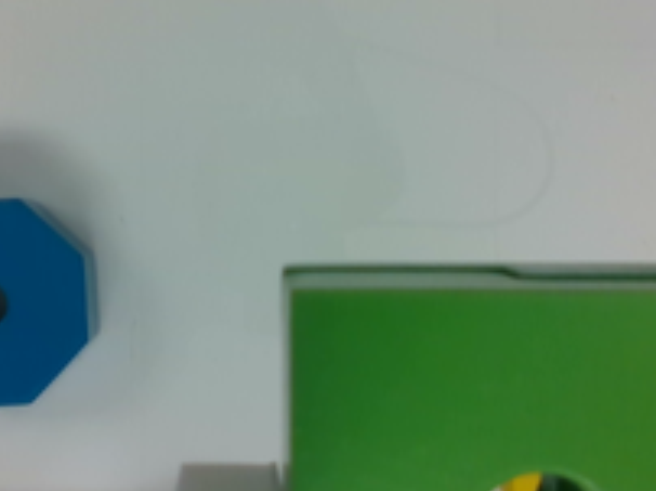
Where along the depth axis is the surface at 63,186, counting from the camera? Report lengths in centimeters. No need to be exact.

36

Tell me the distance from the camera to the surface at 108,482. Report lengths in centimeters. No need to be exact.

36

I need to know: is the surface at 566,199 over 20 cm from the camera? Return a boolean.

True

